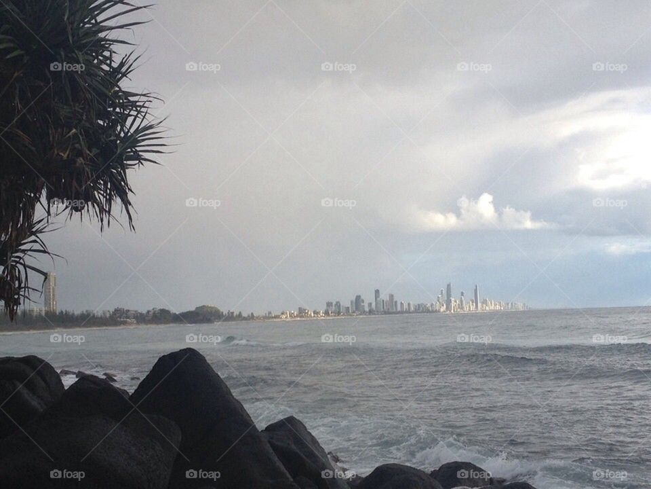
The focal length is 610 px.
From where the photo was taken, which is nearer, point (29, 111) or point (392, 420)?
point (29, 111)

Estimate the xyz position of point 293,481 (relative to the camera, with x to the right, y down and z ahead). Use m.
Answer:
(-0.37, 2.75, 7.04)

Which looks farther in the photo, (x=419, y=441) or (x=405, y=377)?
(x=405, y=377)

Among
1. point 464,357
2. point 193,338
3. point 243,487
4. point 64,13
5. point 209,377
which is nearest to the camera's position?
point 243,487

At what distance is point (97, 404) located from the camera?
694 centimetres

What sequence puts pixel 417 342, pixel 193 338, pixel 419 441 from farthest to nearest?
pixel 417 342
pixel 419 441
pixel 193 338

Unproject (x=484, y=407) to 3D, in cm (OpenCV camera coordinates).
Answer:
(629, 645, 2397)

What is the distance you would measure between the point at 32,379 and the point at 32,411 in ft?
3.12

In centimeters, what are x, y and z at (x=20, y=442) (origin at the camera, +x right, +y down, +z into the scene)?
(-307, 199, 609)

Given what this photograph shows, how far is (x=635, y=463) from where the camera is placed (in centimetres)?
1527

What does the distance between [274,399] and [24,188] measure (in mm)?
17043

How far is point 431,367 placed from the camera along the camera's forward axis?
37.4 m

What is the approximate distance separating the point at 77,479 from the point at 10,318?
225 inches

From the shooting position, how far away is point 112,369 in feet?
107

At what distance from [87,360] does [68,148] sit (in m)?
31.7

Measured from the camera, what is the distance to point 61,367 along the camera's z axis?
106 ft

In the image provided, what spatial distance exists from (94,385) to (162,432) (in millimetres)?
1037

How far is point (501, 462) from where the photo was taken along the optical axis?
1545 cm

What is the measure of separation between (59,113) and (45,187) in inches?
50.9

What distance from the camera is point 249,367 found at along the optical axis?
36.9 m

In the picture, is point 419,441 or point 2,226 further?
point 419,441

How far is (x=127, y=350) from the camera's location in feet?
164

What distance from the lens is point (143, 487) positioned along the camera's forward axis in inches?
245
